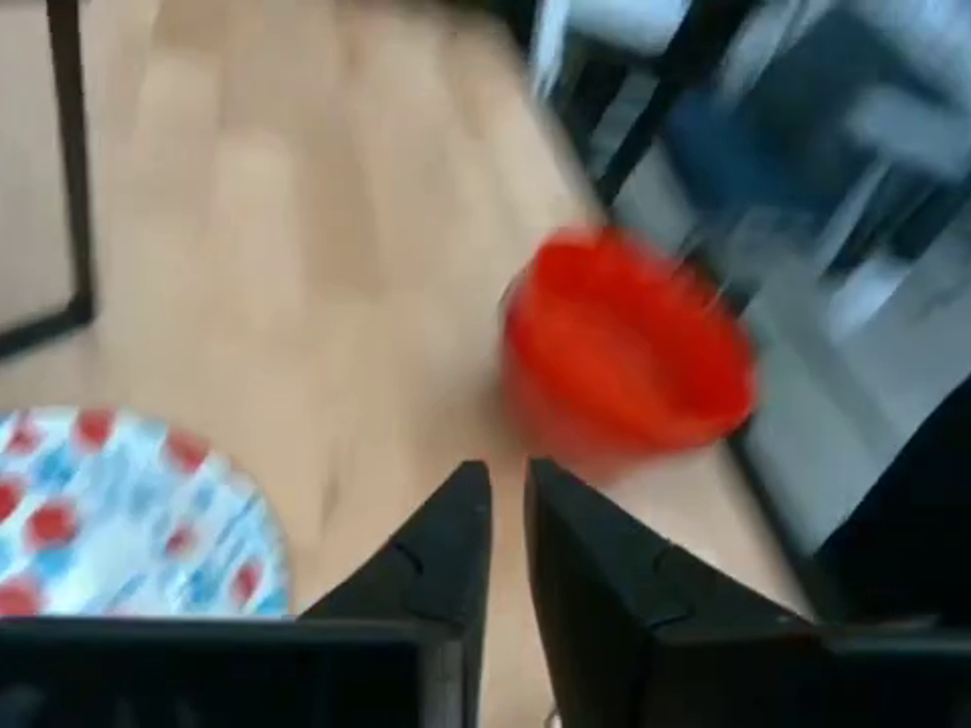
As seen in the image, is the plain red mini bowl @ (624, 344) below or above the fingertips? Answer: above
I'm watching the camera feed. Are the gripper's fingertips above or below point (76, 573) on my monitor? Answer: above
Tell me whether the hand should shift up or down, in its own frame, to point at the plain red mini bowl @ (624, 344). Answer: down
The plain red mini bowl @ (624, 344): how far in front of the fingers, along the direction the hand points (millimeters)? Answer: 241 millimeters
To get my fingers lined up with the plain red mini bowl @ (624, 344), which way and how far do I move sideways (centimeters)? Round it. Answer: 9 centimeters to the right
